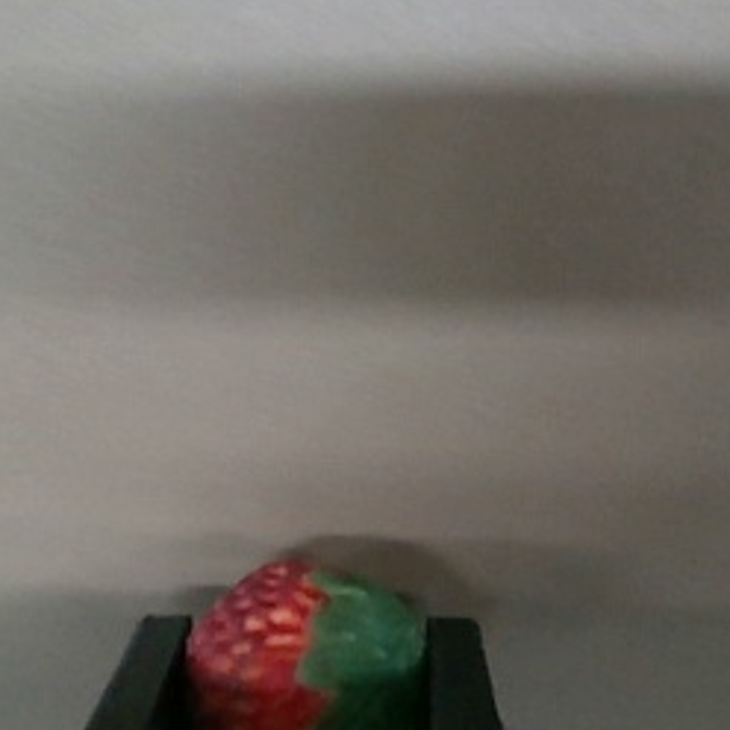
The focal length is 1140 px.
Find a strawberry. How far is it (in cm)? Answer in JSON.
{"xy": [301, 699], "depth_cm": 13.4}
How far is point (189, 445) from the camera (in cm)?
15.7
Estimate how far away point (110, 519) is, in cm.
16.1
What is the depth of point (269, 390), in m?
0.154
